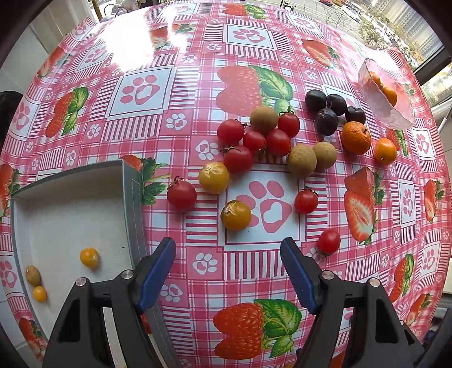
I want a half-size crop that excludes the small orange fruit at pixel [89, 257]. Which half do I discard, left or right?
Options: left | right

left

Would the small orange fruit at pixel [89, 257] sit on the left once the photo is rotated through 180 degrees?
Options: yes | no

no

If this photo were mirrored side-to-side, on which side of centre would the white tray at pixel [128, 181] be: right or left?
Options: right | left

right

